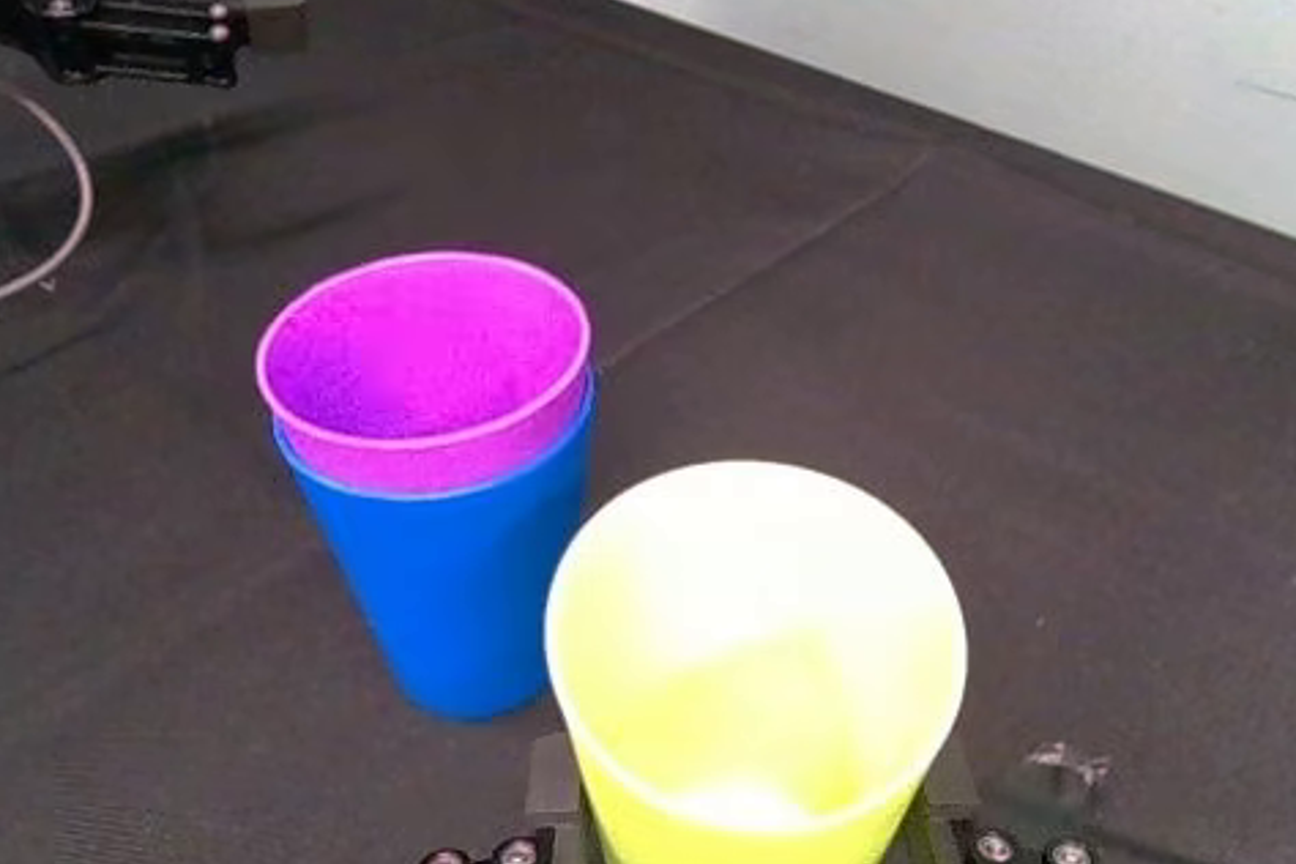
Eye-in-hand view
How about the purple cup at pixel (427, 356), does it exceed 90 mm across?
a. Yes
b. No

b

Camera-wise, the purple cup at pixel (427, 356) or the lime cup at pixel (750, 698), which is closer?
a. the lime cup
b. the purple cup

a

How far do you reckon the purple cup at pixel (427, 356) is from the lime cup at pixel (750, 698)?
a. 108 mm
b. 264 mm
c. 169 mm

a

